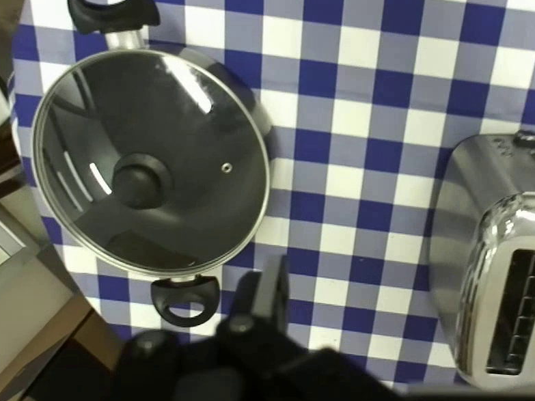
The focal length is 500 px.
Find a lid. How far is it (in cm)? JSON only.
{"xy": [151, 156], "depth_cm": 47.9}
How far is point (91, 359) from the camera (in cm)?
106.2
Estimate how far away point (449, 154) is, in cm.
58.9
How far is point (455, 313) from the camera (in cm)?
49.3
